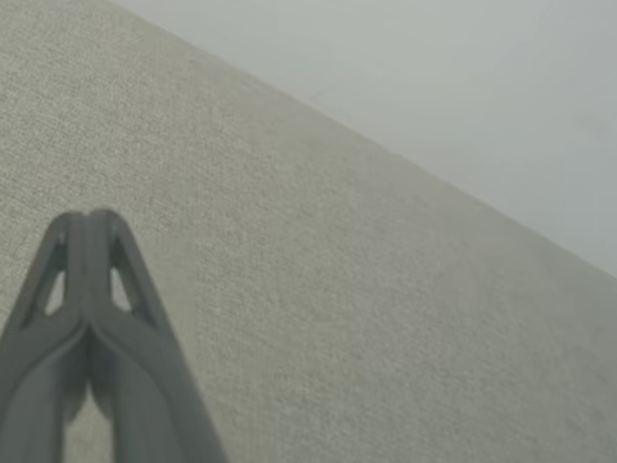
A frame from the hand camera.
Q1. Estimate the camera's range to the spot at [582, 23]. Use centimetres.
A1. 71.4

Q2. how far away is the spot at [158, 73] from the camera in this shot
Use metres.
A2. 0.378

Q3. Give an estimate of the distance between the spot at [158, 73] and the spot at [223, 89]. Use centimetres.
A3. 5.5

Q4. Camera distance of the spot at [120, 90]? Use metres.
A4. 0.329

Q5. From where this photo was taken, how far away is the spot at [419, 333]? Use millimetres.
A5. 346

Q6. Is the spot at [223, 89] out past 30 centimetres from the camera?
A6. yes

